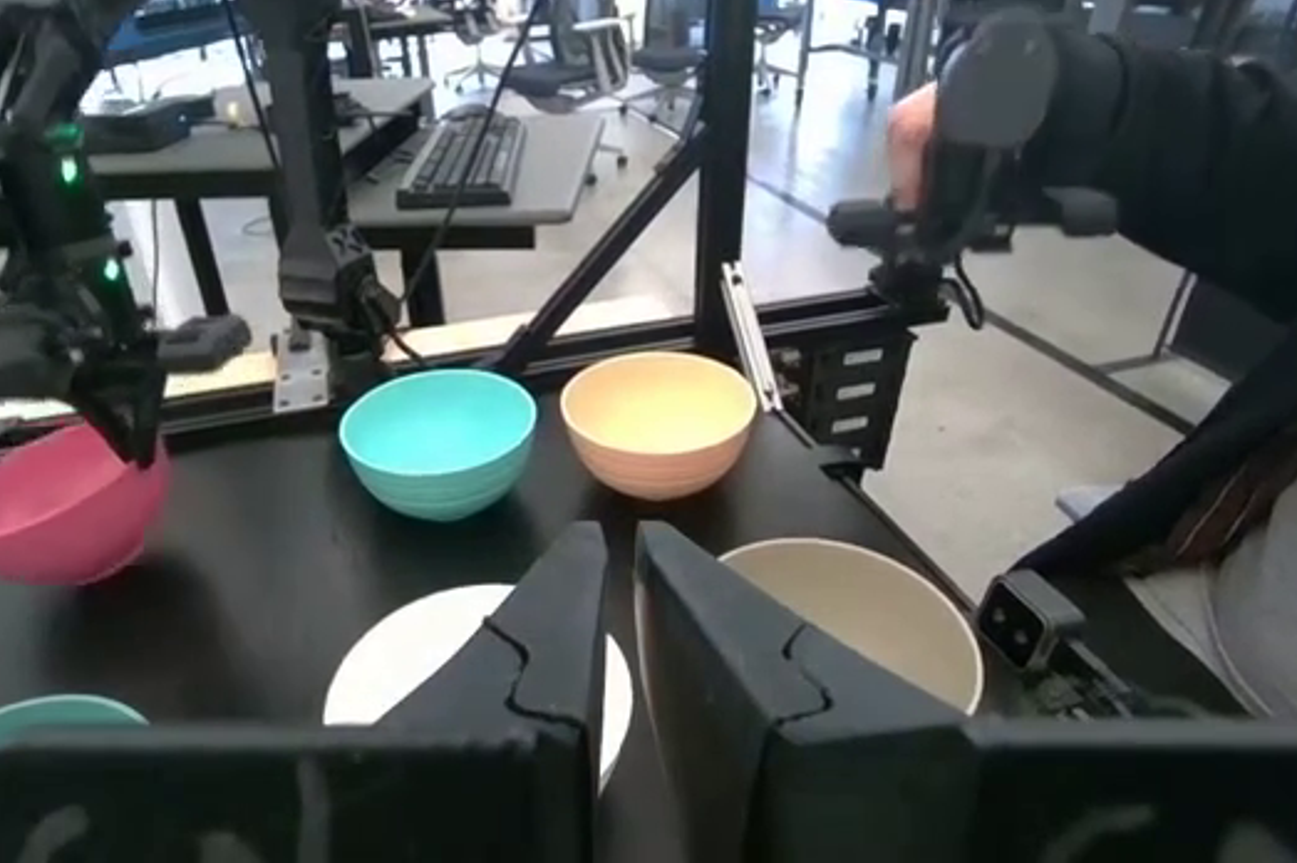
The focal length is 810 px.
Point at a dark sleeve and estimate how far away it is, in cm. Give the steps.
Pixel: (1189, 132)
Edge pixels: (1172, 262), (1207, 57)
Apparent span = √((1207 − 1172)² + (262 − 57)²) = 208 px
True span ≈ 11.3 cm
Depth = focal length × true span ÷ apparent span = 810 × 11.3 ÷ 208 = 44.0 cm
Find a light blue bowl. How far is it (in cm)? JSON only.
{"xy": [437, 430], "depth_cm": 67.0}
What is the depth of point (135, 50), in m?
1.10
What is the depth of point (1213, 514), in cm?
51.4
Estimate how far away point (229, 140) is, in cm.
122.6
